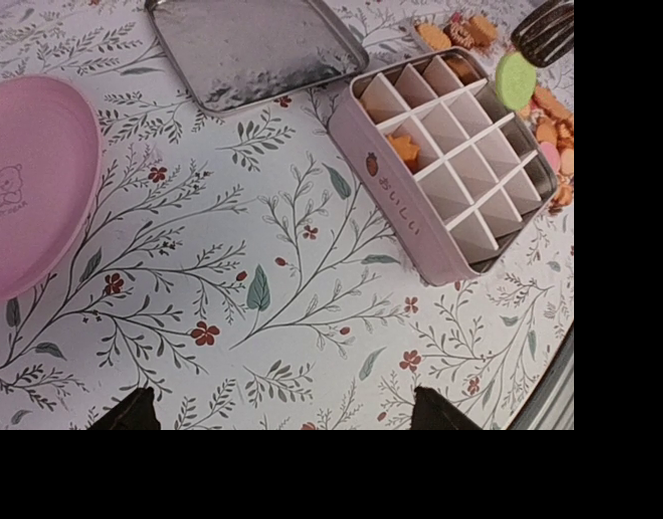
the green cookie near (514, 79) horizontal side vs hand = right
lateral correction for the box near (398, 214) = right
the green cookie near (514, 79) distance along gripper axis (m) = 0.157
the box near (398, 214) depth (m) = 0.256
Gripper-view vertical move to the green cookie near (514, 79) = up
